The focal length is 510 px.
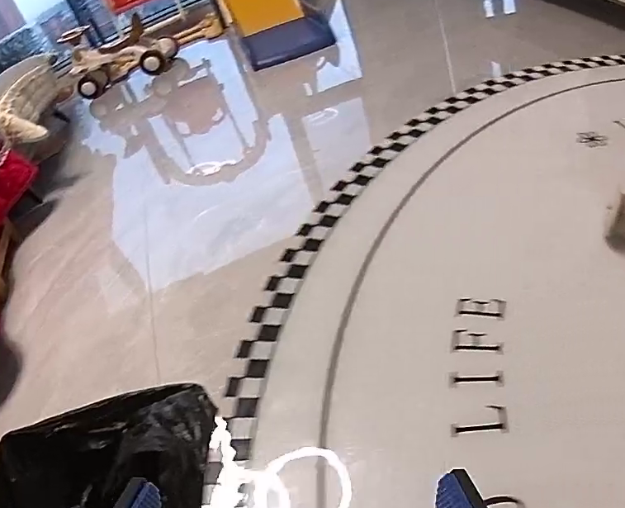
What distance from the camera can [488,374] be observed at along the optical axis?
0.213 meters

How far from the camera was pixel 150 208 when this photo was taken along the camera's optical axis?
128.2 cm

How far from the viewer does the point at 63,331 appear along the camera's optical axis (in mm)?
1011

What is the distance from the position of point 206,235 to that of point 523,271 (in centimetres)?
91.9

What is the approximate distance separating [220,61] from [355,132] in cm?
114.3

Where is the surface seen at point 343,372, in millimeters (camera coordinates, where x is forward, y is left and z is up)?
(236, -15, -56)

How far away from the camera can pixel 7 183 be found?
1.311 m

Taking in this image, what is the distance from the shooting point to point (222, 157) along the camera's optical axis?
53.80 inches

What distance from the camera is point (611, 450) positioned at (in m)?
0.169

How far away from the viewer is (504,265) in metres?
0.259

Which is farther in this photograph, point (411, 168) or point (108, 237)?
point (108, 237)

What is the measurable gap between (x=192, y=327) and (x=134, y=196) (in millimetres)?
627

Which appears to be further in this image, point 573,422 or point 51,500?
point 51,500

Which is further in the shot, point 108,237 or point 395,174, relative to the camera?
point 108,237

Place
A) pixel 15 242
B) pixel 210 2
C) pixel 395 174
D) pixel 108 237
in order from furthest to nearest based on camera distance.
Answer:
1. pixel 210 2
2. pixel 15 242
3. pixel 108 237
4. pixel 395 174

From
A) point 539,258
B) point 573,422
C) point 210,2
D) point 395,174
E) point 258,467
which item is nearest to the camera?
point 573,422

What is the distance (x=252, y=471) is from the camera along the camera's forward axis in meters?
0.208

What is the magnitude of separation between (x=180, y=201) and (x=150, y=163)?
33.9cm

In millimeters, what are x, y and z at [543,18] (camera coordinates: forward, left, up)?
(1666, -869, 947)

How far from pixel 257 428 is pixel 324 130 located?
117.2 cm

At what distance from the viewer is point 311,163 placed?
120.5 cm

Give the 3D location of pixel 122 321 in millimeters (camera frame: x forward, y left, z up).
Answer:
(970, 383, -127)

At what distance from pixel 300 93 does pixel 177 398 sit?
1.260m
